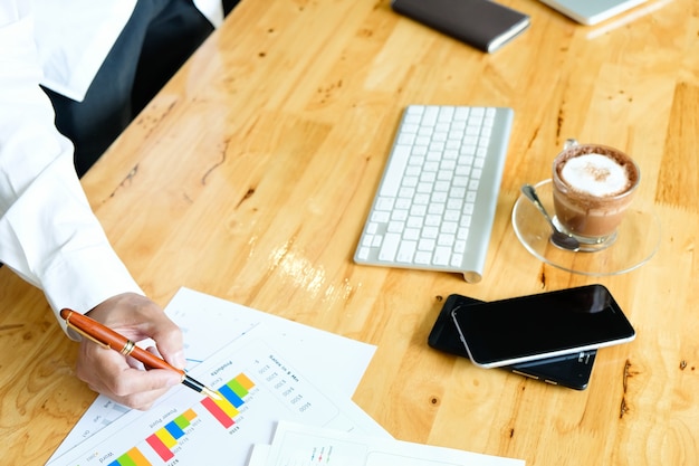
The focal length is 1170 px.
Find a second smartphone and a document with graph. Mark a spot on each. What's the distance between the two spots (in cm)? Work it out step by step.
Second smartphone: pixel (533, 370), depth ~ 100.6 cm
Document with graph: pixel (226, 327), depth ~ 107.9 cm
Offset across the image ~ 27.4 cm
Depth offset = 107.9 - 100.6 = 7.3 cm
Total distance = sqrt(offset across the image**2 + depth offset**2) = sqrt(27.4**2 + 7.3**2) = 28.4 cm
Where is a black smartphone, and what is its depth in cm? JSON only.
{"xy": [540, 325], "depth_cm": 103.4}
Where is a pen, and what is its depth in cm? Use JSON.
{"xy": [126, 348], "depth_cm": 100.7}
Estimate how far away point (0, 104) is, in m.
1.169
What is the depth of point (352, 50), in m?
1.382
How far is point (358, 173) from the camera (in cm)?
121.5
